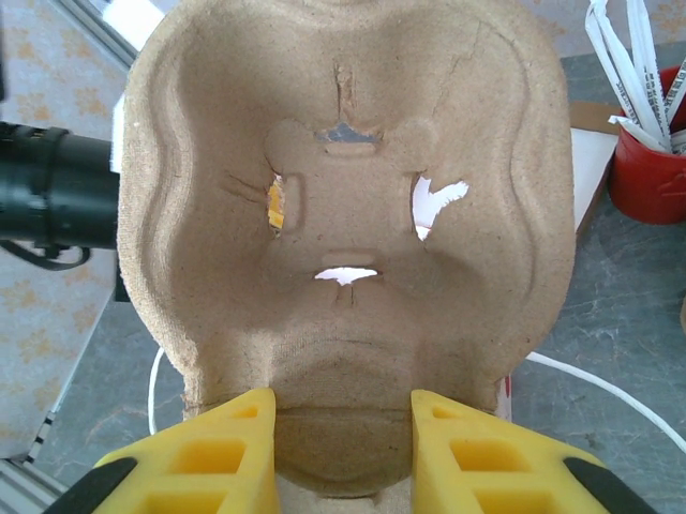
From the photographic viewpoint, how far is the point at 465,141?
112mm

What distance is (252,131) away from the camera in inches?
4.98

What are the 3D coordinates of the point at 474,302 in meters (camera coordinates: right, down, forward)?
(0.031, 0.012, 0.101)

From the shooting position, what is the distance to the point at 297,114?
0.428 ft

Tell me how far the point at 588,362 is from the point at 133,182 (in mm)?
427

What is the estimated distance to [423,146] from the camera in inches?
5.09

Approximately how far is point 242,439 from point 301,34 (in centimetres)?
9.5

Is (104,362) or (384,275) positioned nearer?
(384,275)

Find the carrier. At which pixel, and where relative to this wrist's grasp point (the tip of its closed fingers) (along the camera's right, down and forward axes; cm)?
(343,193), offset (-0.2, -5.4, 4.0)

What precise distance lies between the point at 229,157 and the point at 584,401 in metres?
0.403

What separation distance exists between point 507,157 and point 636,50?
0.347m

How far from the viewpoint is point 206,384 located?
0.097 meters

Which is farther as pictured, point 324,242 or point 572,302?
point 572,302

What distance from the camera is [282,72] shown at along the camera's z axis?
118 millimetres

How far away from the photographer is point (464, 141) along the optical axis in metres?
0.112

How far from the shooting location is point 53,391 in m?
0.746

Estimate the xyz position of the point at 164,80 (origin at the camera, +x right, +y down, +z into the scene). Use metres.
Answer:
(-0.044, -0.042, 0.100)

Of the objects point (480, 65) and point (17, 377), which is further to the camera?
point (17, 377)
